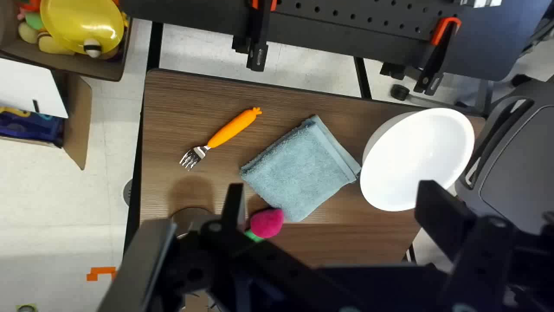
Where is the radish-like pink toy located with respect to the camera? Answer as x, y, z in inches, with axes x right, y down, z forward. -0.8, 4.9, 23.5
